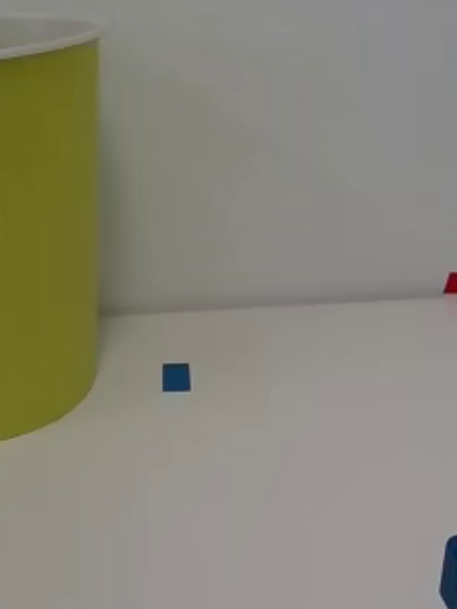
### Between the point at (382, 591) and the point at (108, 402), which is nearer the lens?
The point at (382, 591) is in front.

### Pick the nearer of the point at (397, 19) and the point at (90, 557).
The point at (90, 557) is closer.

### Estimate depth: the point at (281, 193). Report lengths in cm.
That's 62.3 cm.

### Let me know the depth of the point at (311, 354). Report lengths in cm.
I'd say 58.8 cm.

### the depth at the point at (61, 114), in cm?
Somewhere near 41.5 cm.

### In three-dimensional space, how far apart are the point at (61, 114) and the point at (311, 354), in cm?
26.4 cm

